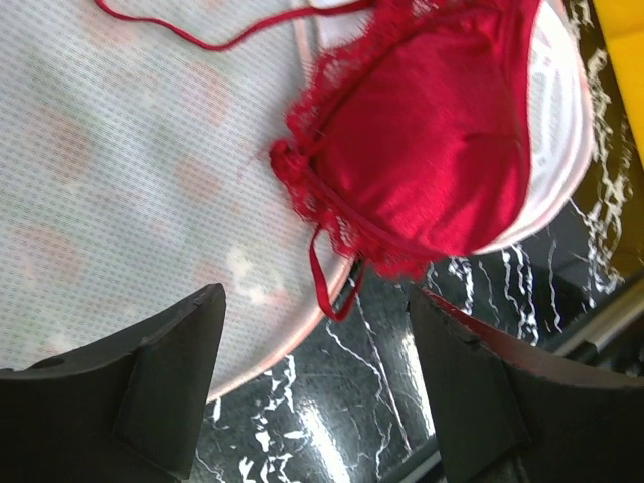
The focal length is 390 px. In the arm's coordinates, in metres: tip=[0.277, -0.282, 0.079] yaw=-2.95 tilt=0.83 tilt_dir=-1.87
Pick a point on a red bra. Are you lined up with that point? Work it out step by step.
Red bra: pixel (404, 158)
Spot straight below the gripper: (261, 263)
Gap right in the picture ≈ 0.055 m
Gap up in the picture ≈ 0.054 m
Picture right, in the arm's axes = (cos(yaw), sin(yaw)) = (cos(-2.95), sin(-2.95)) = (-0.982, -0.190)
Picture up, in the arm's axes = (-sin(yaw), cos(yaw)) = (0.190, -0.982)
Move = gap right × picture right + gap up × picture up = 0.055 × (-0.982, -0.190) + 0.054 × (0.190, -0.982) = (-0.044, -0.063) m
Target = tip + move = (0.277, -0.282) + (-0.044, -0.063) = (0.233, -0.345) m
Distance to move = √((-0.044)² + (-0.063)²) = 0.077 m
Lined up (within 0.02 m)? 0.077 ≥ 0.02, so no
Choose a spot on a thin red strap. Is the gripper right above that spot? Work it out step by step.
Thin red strap: pixel (193, 40)
Spot straight below the gripper: (261, 263)
Gap right in the picture ≈ -0.033 m
Gap up in the picture ≈ 0.104 m
Picture right, in the arm's axes = (cos(yaw), sin(yaw)) = (cos(-2.95), sin(-2.95)) = (-0.982, -0.190)
Picture up, in the arm's axes = (-sin(yaw), cos(yaw)) = (0.190, -0.982)
Move = gap right × picture right + gap up × picture up = -0.033 × (-0.982, -0.190) + 0.104 × (0.190, -0.982) = (0.052, -0.096) m
Target = tip + move = (0.277, -0.282) + (0.052, -0.096) = (0.329, -0.378) m
Distance to move = √(0.052² + (-0.096)²) = 0.109 m
Lined up (within 0.02 m)? 0.109 ≥ 0.02, so no
